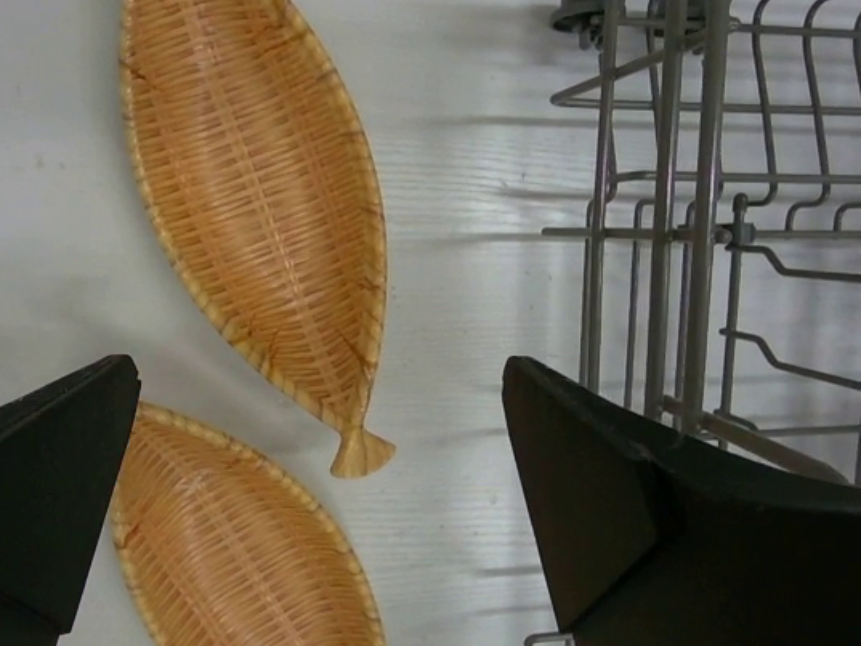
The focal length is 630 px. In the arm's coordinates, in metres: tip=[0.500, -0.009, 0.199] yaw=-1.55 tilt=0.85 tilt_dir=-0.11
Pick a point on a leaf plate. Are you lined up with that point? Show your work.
Leaf plate: pixel (255, 181)
Spot straight below the gripper: (291, 318)
Gap right in the image ≈ -0.017 m
Gap up in the image ≈ 0.067 m
Image right, in the arm's axes = (cos(yaw), sin(yaw)) = (cos(-1.55), sin(-1.55)) = (0.021, -1.000)
Image up, in the arm's axes = (-sin(yaw), cos(yaw)) = (1.000, 0.021)
Move = gap right · image right + gap up · image up = -0.017 · (0.021, -1.000) + 0.067 · (1.000, 0.021) = (0.067, 0.018) m
New position = tip + move = (0.500, -0.009) + (0.067, 0.018) = (0.567, 0.009) m
Distance to move = √(0.067² + 0.018²) = 0.069 m
Lined up (within 0.02 m)? 0.069 ≥ 0.02, so no
